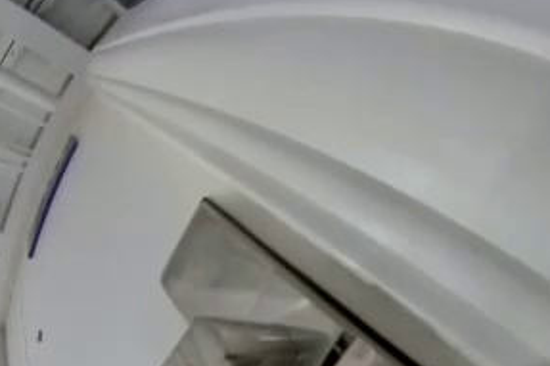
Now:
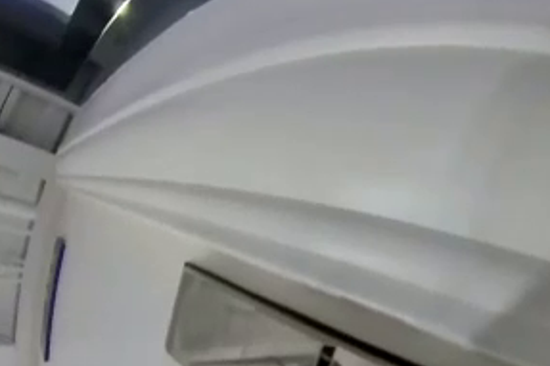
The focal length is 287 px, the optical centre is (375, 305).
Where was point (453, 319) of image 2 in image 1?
[495, 350]
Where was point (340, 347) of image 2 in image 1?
[359, 338]
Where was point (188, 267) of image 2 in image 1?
[206, 203]
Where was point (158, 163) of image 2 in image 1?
[202, 84]
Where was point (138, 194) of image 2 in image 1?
[172, 112]
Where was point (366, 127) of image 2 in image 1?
[461, 118]
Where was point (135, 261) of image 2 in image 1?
[149, 181]
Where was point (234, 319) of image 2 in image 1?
[247, 274]
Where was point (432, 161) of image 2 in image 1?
[524, 181]
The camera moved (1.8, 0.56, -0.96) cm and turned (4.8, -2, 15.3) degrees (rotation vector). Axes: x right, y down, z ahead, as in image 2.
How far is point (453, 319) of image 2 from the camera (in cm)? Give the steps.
In image 1: (495, 350)
Lens distortion: too large to triangulate
Depth by eye ≈ 9.2 cm
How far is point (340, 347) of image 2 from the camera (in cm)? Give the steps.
In image 1: (359, 338)
Lens distortion: small
Corrected for the turn = (359, 338) rotated by (-4.8, 2, -15.3) degrees = (381, 364)
Parallax in x = 381 - 340 = 41 px
Pixels from centre = 381 - 375 = 6 px
Depth = (focal length * move right - pixels from centre * move ahead) / parallax = (287 * 1.8 - 6 * (-0.96)) / 41 = (516.6 - (-5.76)) / 41 = 522.36 / 41 = 12.7 cm
